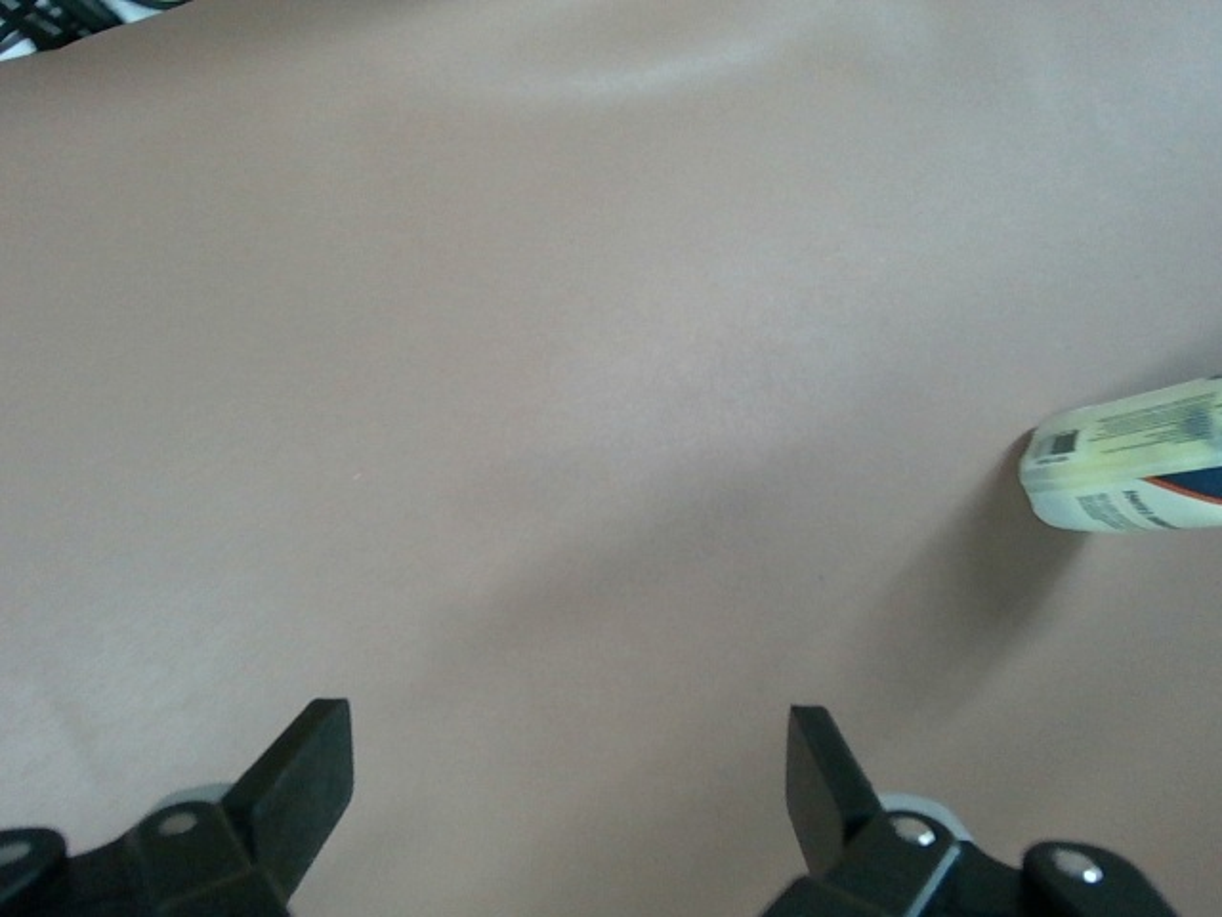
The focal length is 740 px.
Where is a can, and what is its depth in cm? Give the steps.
Location: (1129, 459)
Edge pixels: (1118, 400), (1126, 531)
Span in pixels = sqrt((1126 - 1118)^2 + (531 - 400)^2) = 131 px
Real span: about 7.2 cm
Depth = focal length * real span / span in pixels = 740 * 7.2 / 131 = 40.7 cm
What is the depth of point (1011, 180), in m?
0.481
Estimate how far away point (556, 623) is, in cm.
36.3
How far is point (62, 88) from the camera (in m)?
0.341
